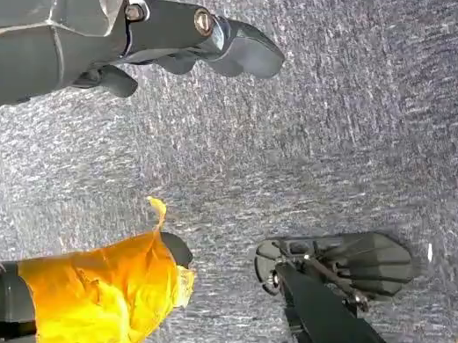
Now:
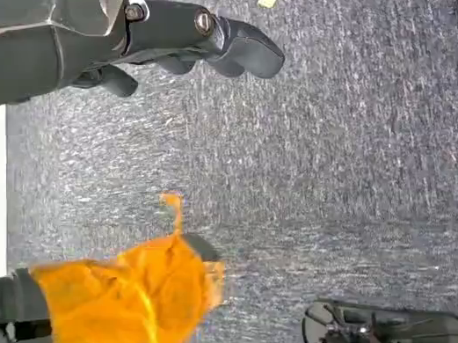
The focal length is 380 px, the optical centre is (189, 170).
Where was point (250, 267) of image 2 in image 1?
[203, 219]
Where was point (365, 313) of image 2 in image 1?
[307, 243]
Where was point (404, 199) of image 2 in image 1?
[333, 137]
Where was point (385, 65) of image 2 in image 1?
[307, 15]
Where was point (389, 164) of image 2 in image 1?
[318, 106]
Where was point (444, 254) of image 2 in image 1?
[369, 181]
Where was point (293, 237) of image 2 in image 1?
[239, 186]
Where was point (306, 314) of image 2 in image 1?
[257, 253]
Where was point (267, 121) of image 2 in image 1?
[205, 79]
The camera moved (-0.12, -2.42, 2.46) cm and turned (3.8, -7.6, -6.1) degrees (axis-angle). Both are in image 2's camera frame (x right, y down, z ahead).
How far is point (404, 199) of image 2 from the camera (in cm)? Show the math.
Match in image 1: (333, 137)
Lens distortion: small
Without the rotation = (333, 137) rotated by (-3.8, 7.6, 6.1) degrees = (395, 180)
Parallax in y = 180 - 199 = -19 px
Pixels from centre = 180 - 170 = 10 px
Depth = (focal length * move down - pixels from centre * move ahead) / parallax = (380 * (-2.42) - 10 * 2.46) / (-19) = (-919.6 - 24.6) / (-19) = -944.2 / (-19) = 49.7 cm
